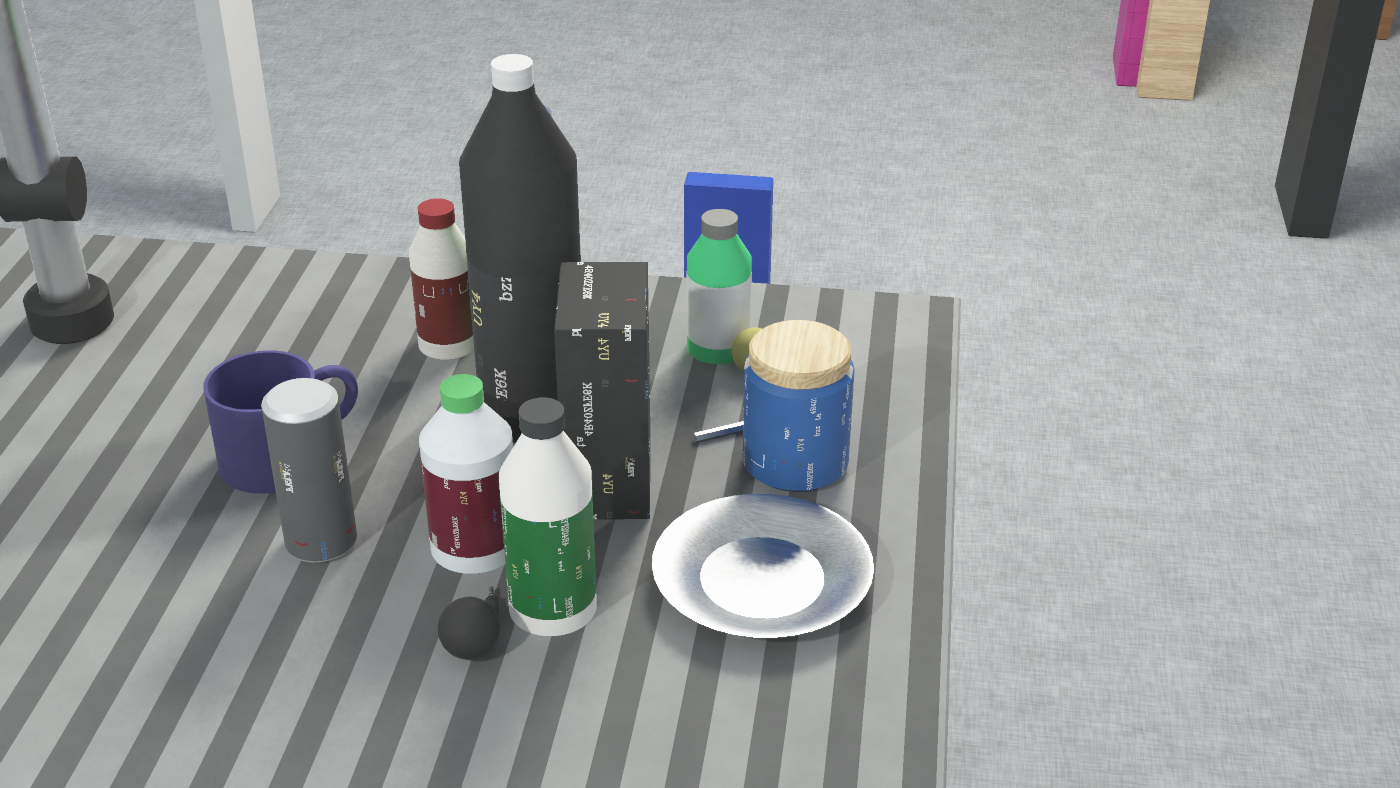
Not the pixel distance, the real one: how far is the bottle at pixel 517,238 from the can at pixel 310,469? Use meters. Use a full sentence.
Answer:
Taking depth into account, the bottle at pixel 517,238 and the can at pixel 310,469 are 0.23 m apart.
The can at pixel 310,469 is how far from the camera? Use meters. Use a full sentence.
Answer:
Looking through the camera, the can at pixel 310,469 is about 1.26 m away.
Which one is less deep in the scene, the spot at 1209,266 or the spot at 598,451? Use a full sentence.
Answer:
Of the spot at 1209,266 and the spot at 598,451, the camera is closer to the spot at 598,451.
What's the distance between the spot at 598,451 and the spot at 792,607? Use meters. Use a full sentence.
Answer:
As the crow flies, the spot at 598,451 to the spot at 792,607 is 0.18 m.
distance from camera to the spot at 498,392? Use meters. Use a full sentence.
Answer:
The depth of the spot at 498,392 is 1.41 m.
